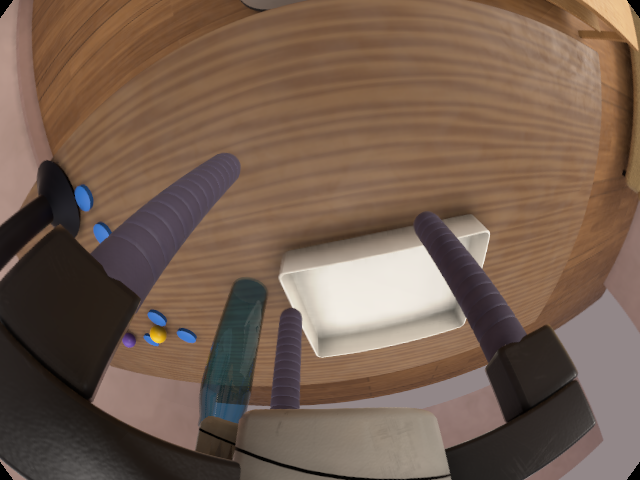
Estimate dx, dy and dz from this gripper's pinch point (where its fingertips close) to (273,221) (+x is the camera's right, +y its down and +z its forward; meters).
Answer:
(-0.052, -0.022, 0.130)

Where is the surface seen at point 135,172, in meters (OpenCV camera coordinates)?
(-0.234, -0.086, 0.225)

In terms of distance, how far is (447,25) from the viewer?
143 mm

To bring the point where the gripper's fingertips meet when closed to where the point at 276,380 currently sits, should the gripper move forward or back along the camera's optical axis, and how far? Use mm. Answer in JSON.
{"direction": "back", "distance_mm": 22}

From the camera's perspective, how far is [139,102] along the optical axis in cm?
17.9

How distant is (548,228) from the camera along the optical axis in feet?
0.92

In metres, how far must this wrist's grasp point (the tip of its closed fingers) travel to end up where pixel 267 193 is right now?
0.13

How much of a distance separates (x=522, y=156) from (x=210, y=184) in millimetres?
354

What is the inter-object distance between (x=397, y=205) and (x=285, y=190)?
0.423 feet

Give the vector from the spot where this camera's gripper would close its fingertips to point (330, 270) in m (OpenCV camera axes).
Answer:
(0.016, 0.040, 0.168)

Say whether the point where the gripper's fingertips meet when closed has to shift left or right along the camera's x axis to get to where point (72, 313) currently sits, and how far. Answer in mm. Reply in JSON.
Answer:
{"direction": "left", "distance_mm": 38}

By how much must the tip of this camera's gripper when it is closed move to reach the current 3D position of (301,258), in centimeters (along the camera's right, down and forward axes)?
(-1.9, 2.1, 12.9)

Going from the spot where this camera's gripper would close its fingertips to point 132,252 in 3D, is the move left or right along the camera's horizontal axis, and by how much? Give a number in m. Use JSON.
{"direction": "left", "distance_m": 0.037}

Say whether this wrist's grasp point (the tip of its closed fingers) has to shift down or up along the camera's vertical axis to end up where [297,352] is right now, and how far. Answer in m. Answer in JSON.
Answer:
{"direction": "down", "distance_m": 0.071}

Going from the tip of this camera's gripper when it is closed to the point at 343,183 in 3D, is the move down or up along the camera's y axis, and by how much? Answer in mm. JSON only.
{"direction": "up", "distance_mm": 61}

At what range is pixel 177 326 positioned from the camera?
39.5 cm

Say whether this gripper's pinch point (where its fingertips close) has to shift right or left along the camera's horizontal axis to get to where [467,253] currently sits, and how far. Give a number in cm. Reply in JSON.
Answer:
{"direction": "right", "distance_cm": 6.8}

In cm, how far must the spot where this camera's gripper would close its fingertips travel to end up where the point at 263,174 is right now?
13.4

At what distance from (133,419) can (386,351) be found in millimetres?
2082

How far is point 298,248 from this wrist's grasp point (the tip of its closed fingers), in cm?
15.4
